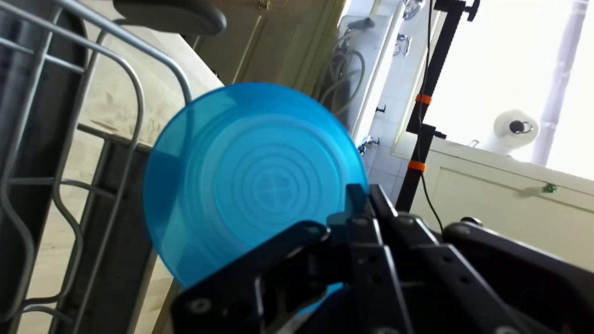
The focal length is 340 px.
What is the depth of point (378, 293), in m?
0.081
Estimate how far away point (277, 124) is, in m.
0.183
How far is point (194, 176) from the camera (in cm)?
17.9
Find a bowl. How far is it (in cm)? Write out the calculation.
Position in the image: (274, 185)
Opposite edges: (145, 214), (340, 124)
Size in pixels = √((340 − 145)² + (214 − 124)²) = 215 px
True size ≈ 11.3 cm
Distance = focal length × true size / size in pixels = 340 × 11.3 / 215 = 17.9 cm
